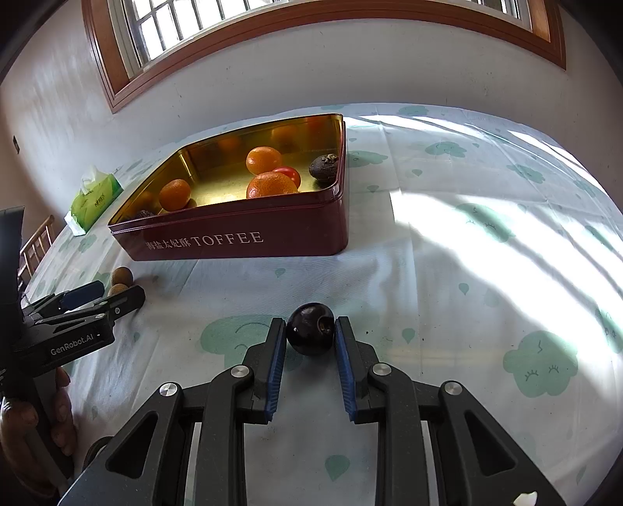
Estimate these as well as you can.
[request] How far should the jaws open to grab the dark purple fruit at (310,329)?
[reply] 2.4 centimetres
